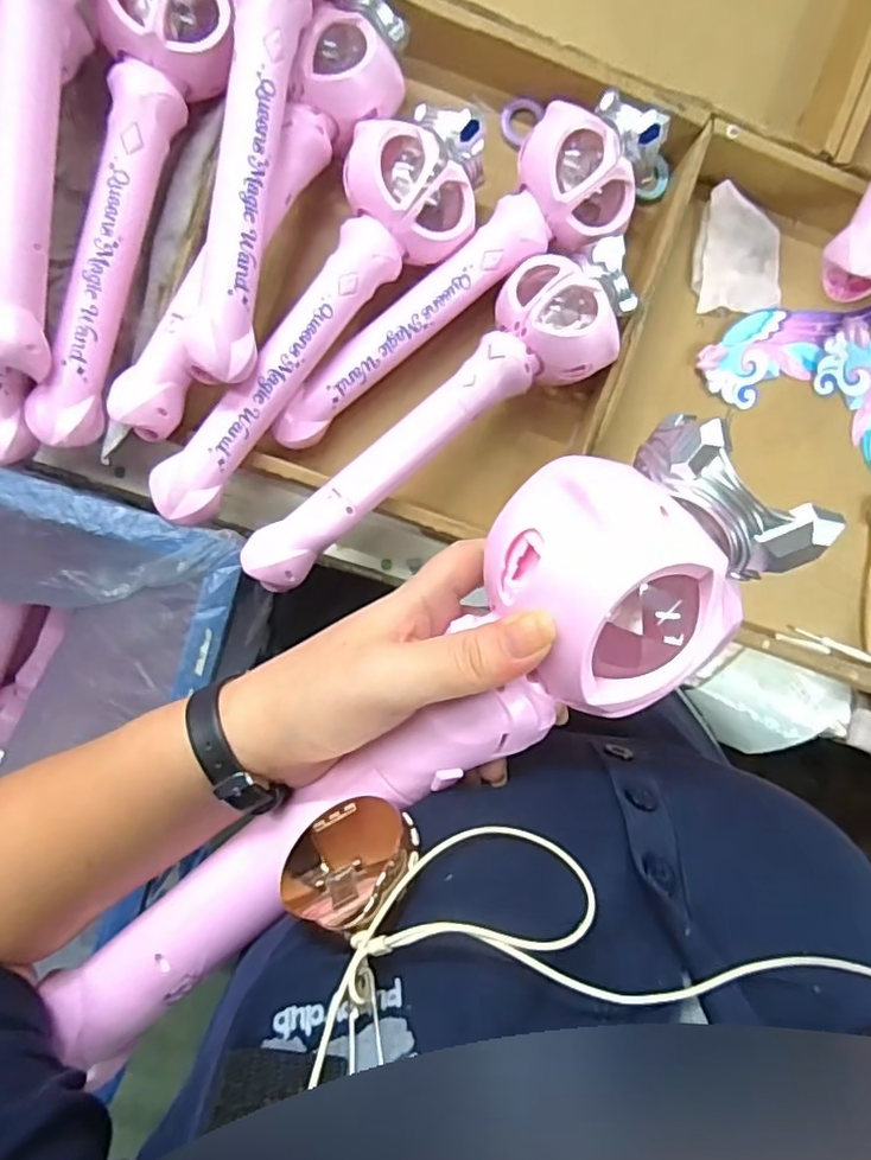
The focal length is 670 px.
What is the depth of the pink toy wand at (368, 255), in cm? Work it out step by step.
Edges: (449, 110), (206, 518)
Physical span ≈ 34.9 cm
Apparent span = √((449 − 206)² + (518 − 110)²) = 475 px
Depth = focal length × physical span / apparent span = 670 × 34.9 / 475 = 49.2 cm
